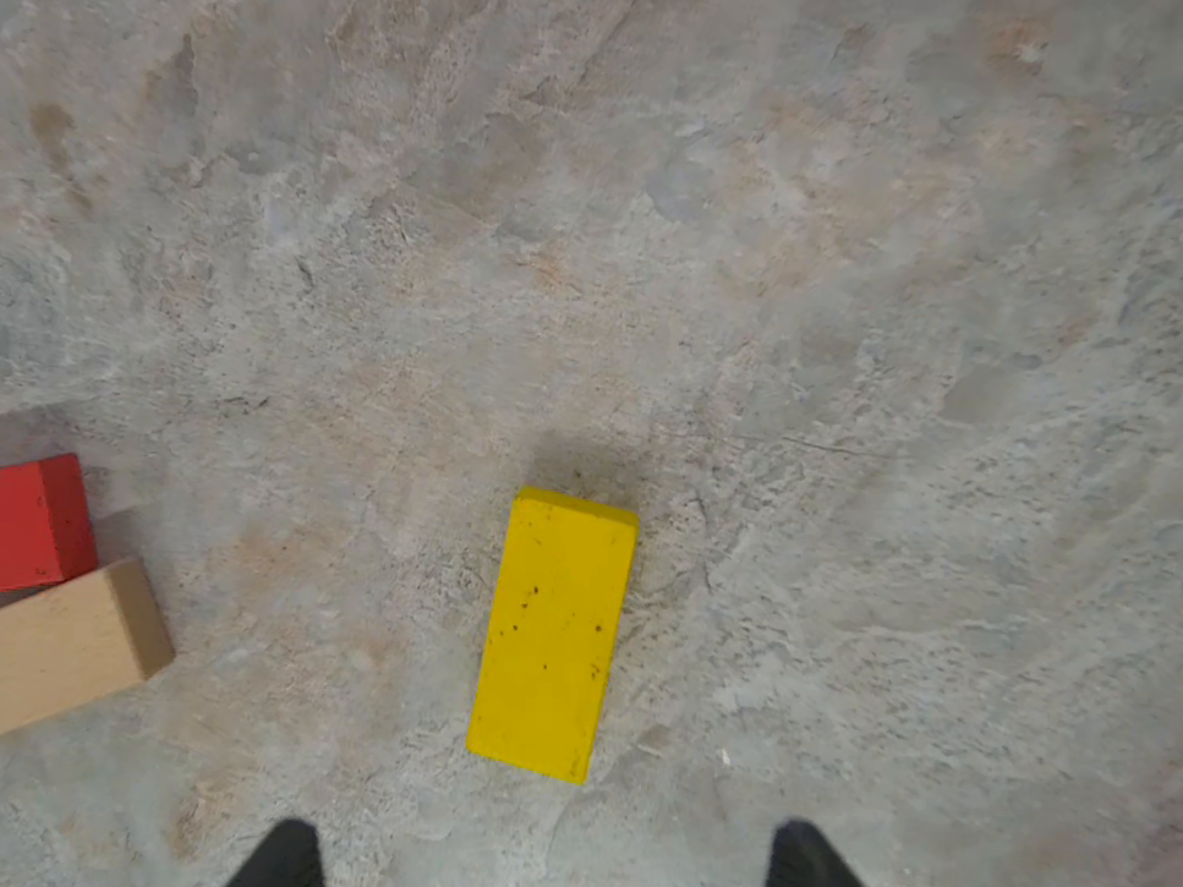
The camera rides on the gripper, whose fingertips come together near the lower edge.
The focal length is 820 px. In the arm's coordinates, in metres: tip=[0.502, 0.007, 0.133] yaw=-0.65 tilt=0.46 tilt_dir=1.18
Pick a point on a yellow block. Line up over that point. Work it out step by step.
Yellow block: pixel (567, 564)
Where the gripper would land: (611, 622)
Error right in the image ≈ -0.010 m
Error up in the image ≈ 0.014 m
Image right, in the arm's axes = (cos(yaw), sin(yaw)) = (cos(-0.65), sin(-0.65)) = (0.796, -0.605)
Image up, in the arm's axes = (-sin(yaw), cos(yaw)) = (0.605, 0.796)
Move = error right * image right + error up * image up = -0.010 * (0.796, -0.605) + 0.014 * (0.605, 0.796) = (0.001, 0.017) m
Goal = tip + move = (0.502, 0.007) + (0.001, 0.017) = (0.503, 0.024) m
Length of the move = sqrt(0.001^2 + 0.017^2) = 0.017 m
Lined up before the move (within 0.02 m)? 0.017 < 0.02, so yes
